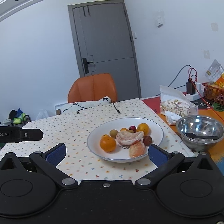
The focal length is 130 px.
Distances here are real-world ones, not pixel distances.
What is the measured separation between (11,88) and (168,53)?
7.536 feet

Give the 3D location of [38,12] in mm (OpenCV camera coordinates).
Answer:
(-1150, -1601, 1336)

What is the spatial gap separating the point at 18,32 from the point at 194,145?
2.467 metres

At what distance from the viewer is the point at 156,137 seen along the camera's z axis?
332 mm

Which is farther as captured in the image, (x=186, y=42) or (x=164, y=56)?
(x=164, y=56)

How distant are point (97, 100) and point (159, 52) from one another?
823mm

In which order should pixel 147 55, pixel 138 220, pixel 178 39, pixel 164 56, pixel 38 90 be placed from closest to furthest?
pixel 138 220, pixel 178 39, pixel 164 56, pixel 147 55, pixel 38 90

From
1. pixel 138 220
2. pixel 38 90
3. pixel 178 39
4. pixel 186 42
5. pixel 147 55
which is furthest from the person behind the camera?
pixel 38 90

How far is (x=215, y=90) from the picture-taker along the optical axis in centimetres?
50.3

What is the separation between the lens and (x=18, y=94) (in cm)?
171.0

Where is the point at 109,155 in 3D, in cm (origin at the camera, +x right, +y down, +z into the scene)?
(-0.7, 11.2, 32.0)

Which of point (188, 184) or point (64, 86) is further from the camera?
point (64, 86)

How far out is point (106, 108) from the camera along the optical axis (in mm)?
693

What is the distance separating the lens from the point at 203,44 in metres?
0.593

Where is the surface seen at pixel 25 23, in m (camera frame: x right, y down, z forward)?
(-1.375, -1.453, 1.345)

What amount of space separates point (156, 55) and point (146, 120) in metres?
1.145

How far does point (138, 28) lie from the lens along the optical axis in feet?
4.764

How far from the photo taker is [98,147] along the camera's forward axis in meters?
0.345

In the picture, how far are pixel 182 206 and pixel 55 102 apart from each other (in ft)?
6.795

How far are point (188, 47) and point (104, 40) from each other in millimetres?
1306

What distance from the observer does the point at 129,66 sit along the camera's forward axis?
1.897 metres

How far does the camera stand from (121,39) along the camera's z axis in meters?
1.741

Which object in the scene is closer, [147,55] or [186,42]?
[186,42]
